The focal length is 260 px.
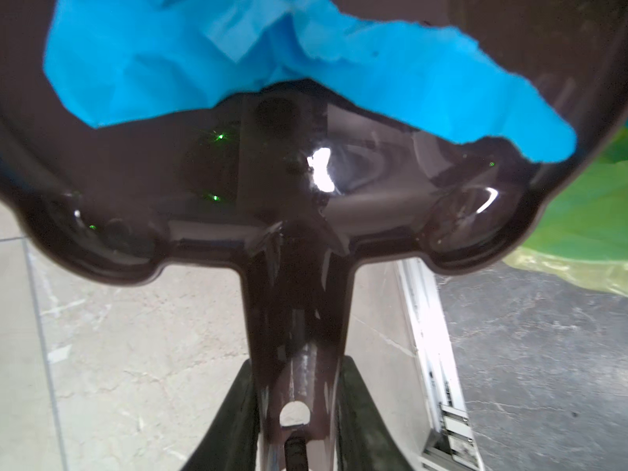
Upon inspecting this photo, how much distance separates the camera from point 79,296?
0.674 feet

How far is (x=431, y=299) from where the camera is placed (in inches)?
16.72

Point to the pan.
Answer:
(207, 195)

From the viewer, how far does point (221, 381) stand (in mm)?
275

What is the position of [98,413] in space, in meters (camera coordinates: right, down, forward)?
(-0.174, 0.133, 0.207)

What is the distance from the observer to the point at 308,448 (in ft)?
0.217

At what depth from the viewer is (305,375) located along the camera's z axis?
7.5 cm

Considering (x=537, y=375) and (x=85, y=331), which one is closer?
(x=85, y=331)

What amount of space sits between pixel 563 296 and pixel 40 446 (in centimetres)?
49.7

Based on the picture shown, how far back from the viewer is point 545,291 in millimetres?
323

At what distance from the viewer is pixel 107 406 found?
0.211 m

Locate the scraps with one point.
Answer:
(289, 69)

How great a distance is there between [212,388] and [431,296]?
328 mm

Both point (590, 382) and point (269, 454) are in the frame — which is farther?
point (590, 382)

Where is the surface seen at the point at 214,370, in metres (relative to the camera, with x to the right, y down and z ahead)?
(-0.103, 0.129, 0.271)

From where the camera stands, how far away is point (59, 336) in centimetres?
19.5

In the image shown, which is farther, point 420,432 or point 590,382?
point 420,432

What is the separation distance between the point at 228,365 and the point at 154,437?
80 millimetres

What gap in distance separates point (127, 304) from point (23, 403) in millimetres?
83
